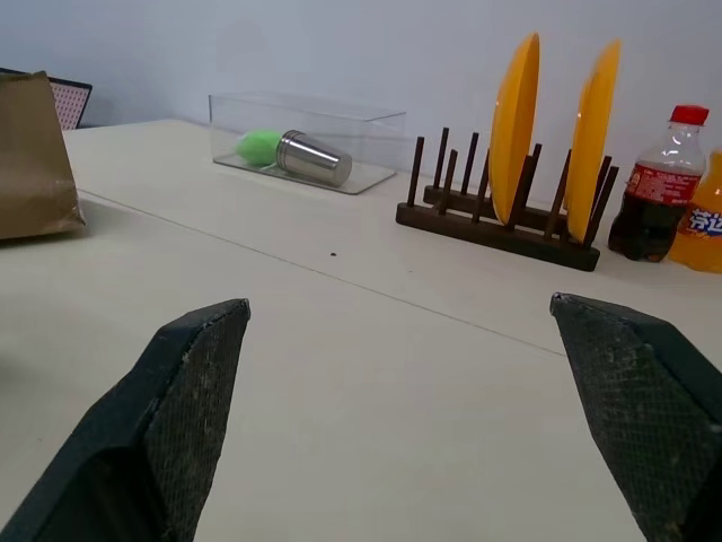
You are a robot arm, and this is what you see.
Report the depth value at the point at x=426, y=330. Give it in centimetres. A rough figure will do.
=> 30 cm
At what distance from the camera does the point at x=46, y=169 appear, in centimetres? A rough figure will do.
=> 35 cm
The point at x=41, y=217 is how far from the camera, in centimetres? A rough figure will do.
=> 35 cm
